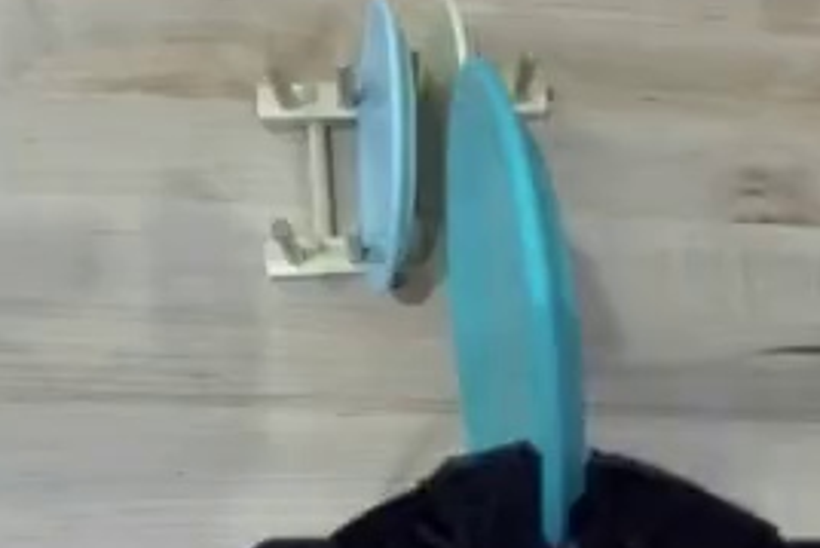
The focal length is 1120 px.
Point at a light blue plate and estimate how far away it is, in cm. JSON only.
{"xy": [387, 84], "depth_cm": 40.9}
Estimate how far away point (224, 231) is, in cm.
49.3
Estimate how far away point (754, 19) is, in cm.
52.6
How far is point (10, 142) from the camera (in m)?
0.485
